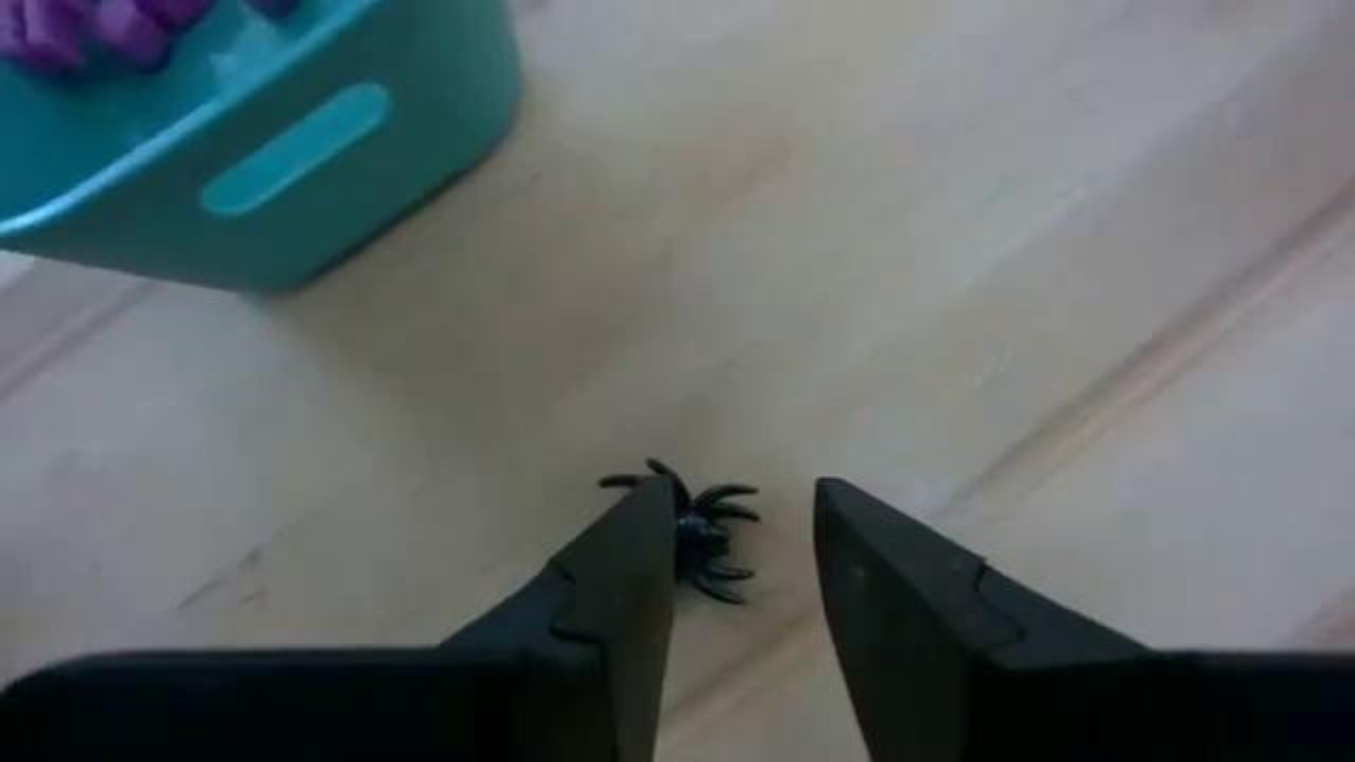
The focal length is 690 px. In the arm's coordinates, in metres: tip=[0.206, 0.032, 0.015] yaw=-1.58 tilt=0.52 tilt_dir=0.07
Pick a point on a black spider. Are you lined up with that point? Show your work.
Black spider: at (703, 538)
Going straight down, the gripper lands at: (740, 505)
Gap right in the image ≈ -0.008 m
Gap up in the image ≈ -0.006 m
Image right, in the arm's axes = (cos(yaw), sin(yaw)) = (cos(-1.58), sin(-1.58)) = (-0.009, -1.000)
Image up, in the arm's axes = (-sin(yaw), cos(yaw)) = (1.000, -0.009)
Move = gap right · image right + gap up · image up = -0.008 · (-0.009, -1.000) + (-0.006) · (1.000, -0.009) = (-0.006, 0.008) m
New position = tip + move = (0.206, 0.032) + (-0.006, 0.008) = (0.200, 0.040) m
Length of the move = √((-0.006)² + 0.008²) = 0.010 m
Lined up (within 0.02 m)? 0.010 < 0.02, so yes
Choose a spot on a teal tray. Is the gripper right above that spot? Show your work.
Teal tray: at (214, 172)
Going straight down, the gripper lands at: (740, 505)
Gap right in the image ≈ -0.077 m
Gap up in the image ≈ 0.048 m
Image right, in the arm's axes = (cos(yaw), sin(yaw)) = (cos(-1.58), sin(-1.58)) = (-0.009, -1.000)
Image up, in the arm's axes = (-sin(yaw), cos(yaw)) = (1.000, -0.009)
Move = gap right · image right + gap up · image up = -0.077 · (-0.009, -1.000) + 0.048 · (1.000, -0.009) = (0.049, 0.077) m
New position = tip + move = (0.206, 0.032) + (0.049, 0.077) = (0.255, 0.109) m
Length of the move = √(0.049² + 0.077²) = 0.091 m
Lined up (within 0.02 m)? 0.091 ≥ 0.02, so no
